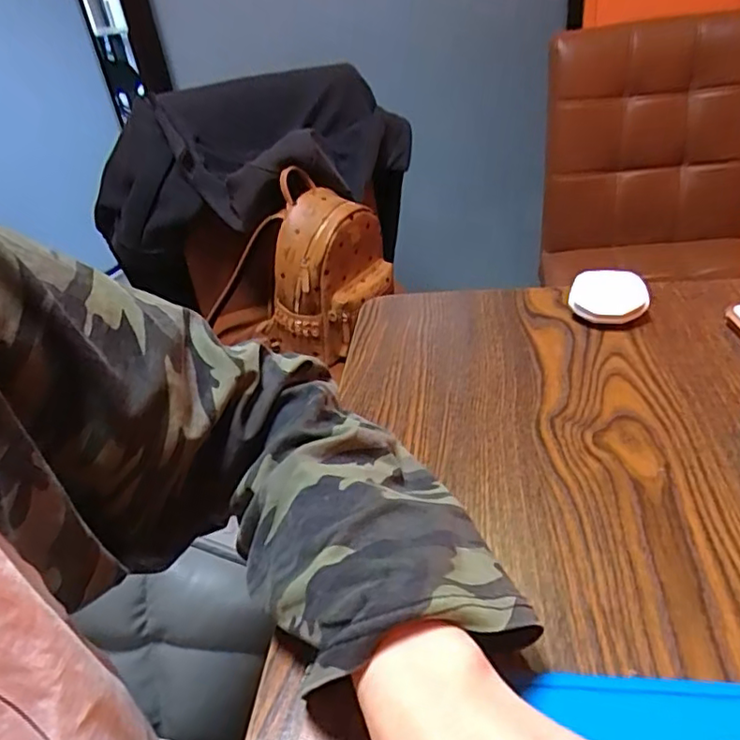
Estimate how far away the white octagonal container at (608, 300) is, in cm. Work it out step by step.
Edge pixels: (567, 297), (650, 297)
True size ≈ 6.6 cm
Apparent size = 650 - 567 = 83 px
Focal length ≈ 600 px
Distance = focal length · true size / apparent size = 600 · 6.6 / 83 = 47.7 cm
